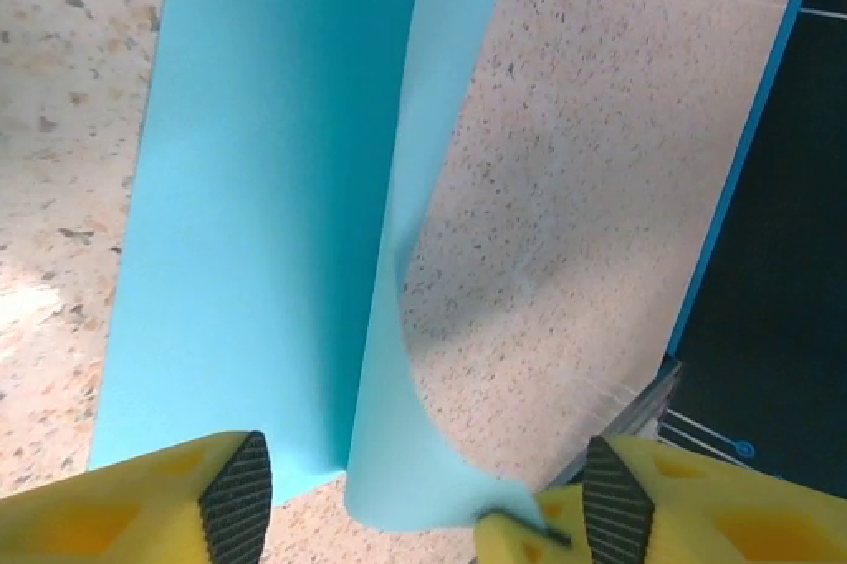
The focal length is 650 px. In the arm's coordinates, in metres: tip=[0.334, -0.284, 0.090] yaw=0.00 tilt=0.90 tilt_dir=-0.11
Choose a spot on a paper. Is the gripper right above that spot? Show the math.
Paper: at (268, 162)
Going straight down, the gripper lands at: (133, 264)
Offset right in the image ≈ 0.037 m
Offset up in the image ≈ 0.010 m
Image right, in the arm's axes = (cos(yaw), sin(yaw)) = (cos(0.00), sin(0.00)) = (1.000, 0.000)
Image up, in the arm's axes = (-sin(yaw), cos(yaw)) = (0.000, 1.000)
Move = offset right * image right + offset up * image up = 0.037 * (1.000, 0.000) + 0.010 * (0.000, 1.000) = (0.037, 0.010) m
Target = tip + move = (0.334, -0.284) + (0.037, 0.010) = (0.371, -0.274) m
Length of the move = sqrt(0.037^2 + 0.010^2) = 0.038 m
Lined up (within 0.02 m)? 0.038 >= 0.02, so no
